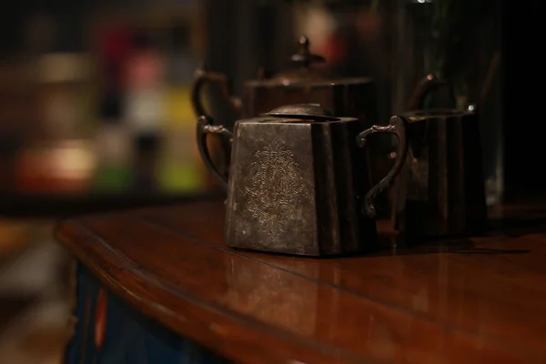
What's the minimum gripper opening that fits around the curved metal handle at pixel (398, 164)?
About 4 cm
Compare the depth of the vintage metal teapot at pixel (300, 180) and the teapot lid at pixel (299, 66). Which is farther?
The teapot lid
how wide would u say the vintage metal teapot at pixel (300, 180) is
About 16 cm
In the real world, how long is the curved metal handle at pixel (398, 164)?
About 9 cm
